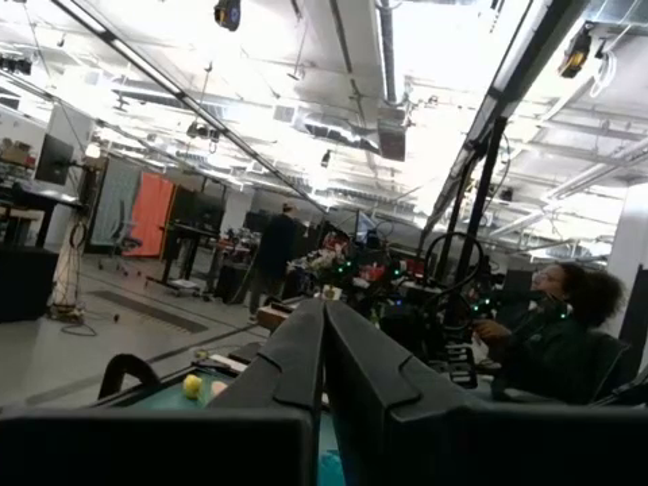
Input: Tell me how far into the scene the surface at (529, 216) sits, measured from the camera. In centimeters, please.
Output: 516.9cm
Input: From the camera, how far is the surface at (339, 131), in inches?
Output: 201.1in
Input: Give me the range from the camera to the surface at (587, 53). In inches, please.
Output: 118.2in
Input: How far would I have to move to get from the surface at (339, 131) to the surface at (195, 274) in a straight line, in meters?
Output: 2.496m
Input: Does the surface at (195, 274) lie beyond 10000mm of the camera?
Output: no
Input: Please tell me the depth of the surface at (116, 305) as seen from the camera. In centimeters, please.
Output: 408.7cm
